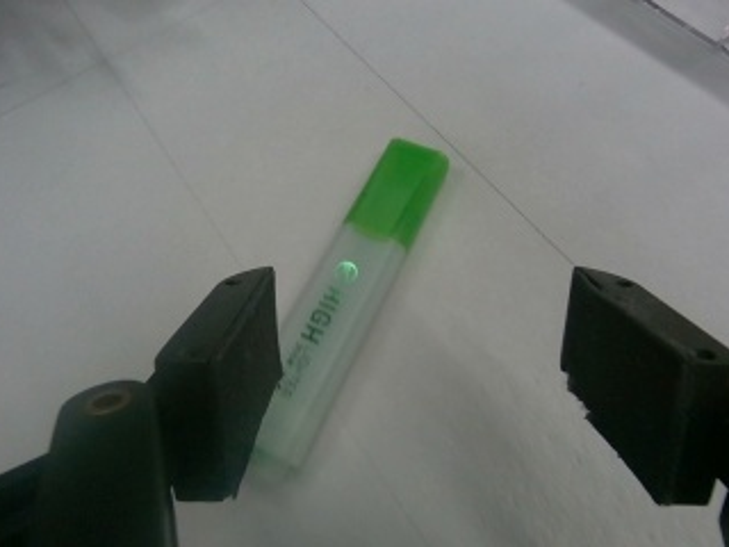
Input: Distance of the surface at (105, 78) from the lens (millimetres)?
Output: 225 mm.
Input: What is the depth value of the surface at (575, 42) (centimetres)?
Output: 21 cm.
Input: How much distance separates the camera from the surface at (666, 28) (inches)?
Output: 8 in.
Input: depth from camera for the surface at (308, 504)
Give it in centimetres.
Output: 15 cm.
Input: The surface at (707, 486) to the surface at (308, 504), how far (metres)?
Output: 0.11 m.
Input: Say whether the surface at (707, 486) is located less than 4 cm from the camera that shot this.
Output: No.
